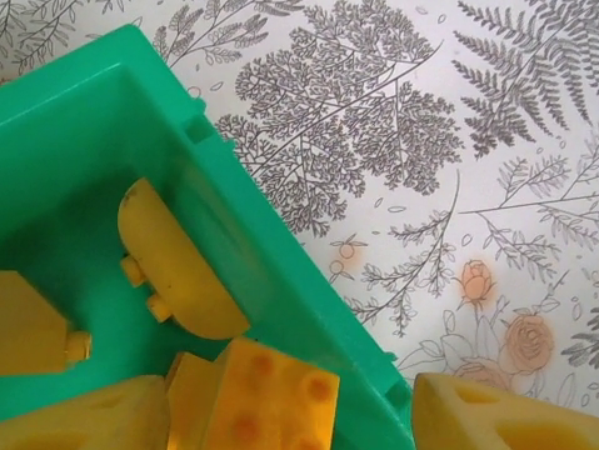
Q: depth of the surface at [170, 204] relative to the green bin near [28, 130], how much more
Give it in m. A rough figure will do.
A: approx. 0.05 meters
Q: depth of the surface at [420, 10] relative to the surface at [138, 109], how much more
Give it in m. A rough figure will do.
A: approx. 0.12 meters
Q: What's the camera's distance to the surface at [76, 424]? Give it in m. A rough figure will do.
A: approx. 0.07 meters
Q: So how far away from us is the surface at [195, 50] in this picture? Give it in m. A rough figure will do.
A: approx. 0.22 meters
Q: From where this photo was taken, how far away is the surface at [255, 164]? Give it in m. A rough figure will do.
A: approx. 0.21 meters
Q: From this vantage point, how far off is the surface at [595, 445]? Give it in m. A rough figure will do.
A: approx. 0.07 meters
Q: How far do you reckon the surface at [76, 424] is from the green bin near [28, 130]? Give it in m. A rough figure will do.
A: approx. 0.08 meters
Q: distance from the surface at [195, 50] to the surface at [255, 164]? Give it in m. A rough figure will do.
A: approx. 0.06 meters
